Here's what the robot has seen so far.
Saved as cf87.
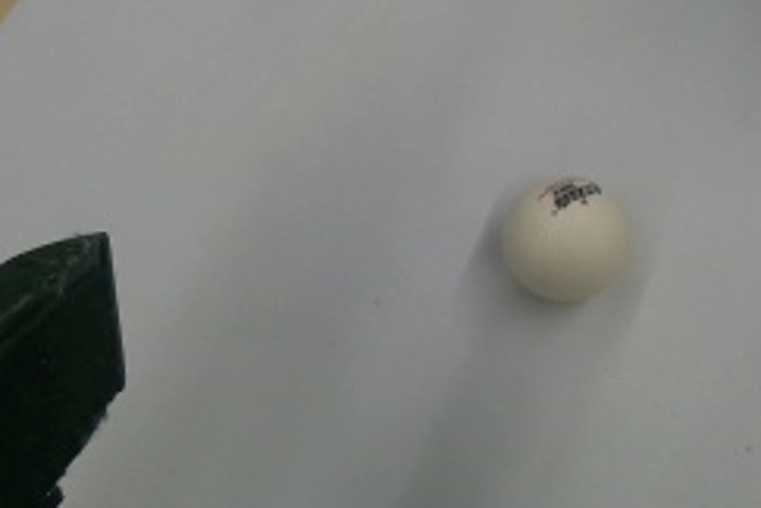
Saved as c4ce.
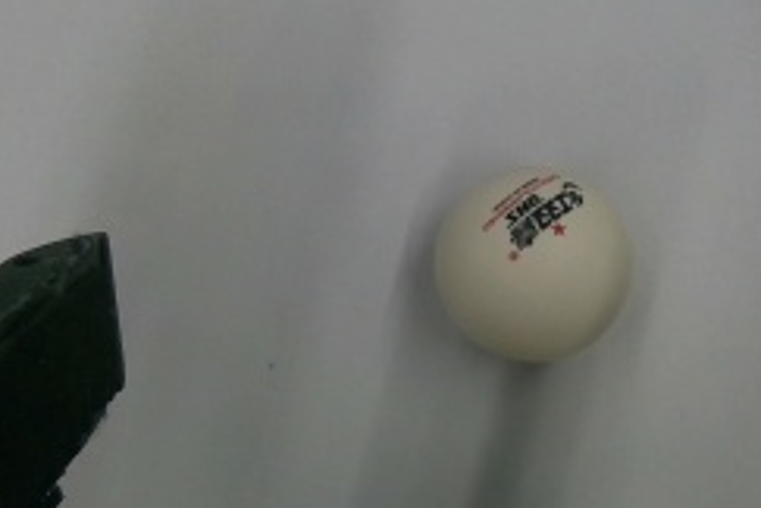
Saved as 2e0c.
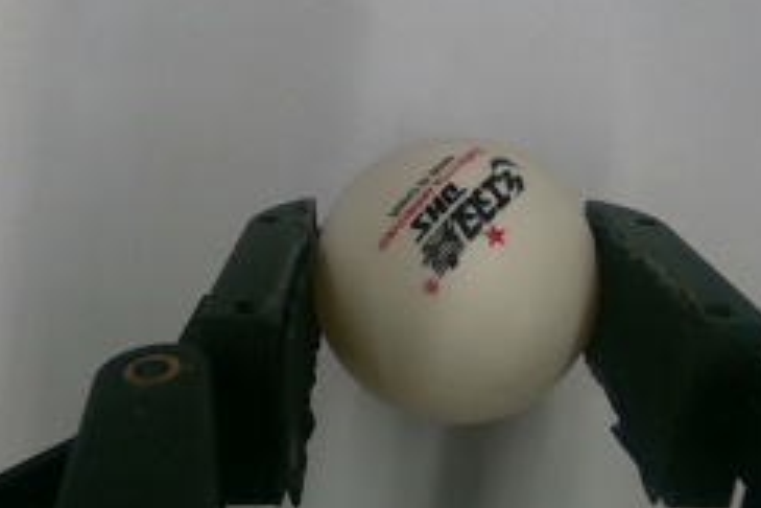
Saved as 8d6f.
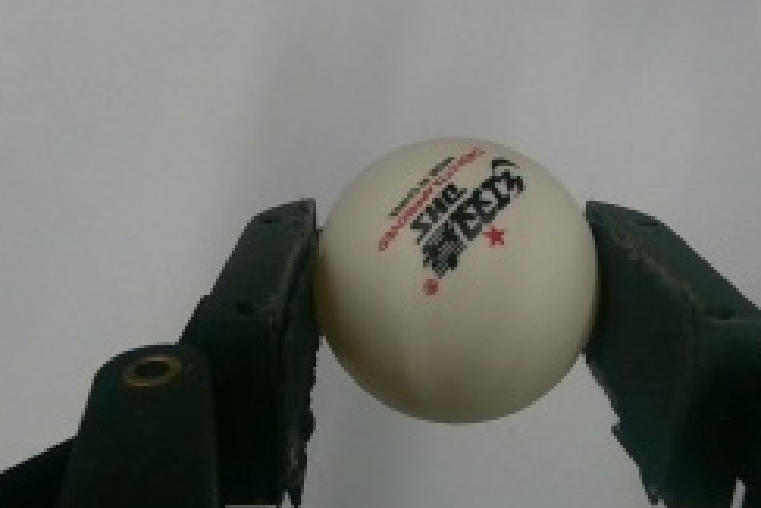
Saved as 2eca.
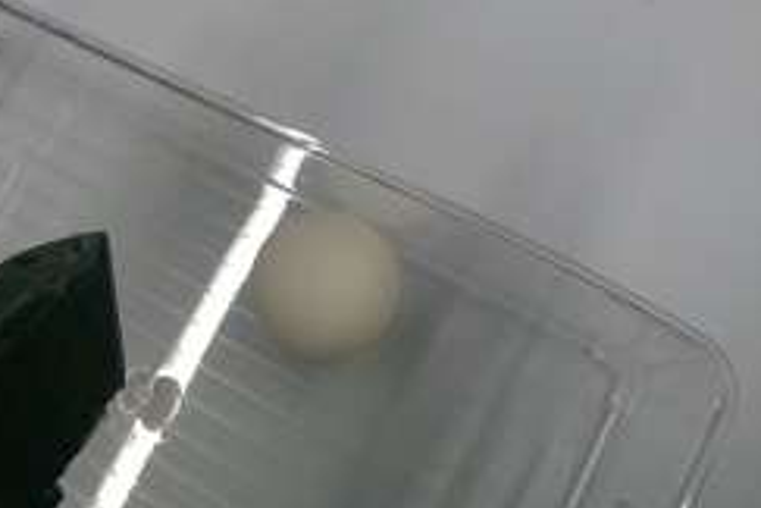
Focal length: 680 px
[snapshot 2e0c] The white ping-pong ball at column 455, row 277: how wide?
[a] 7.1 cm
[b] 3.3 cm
[b] 3.3 cm
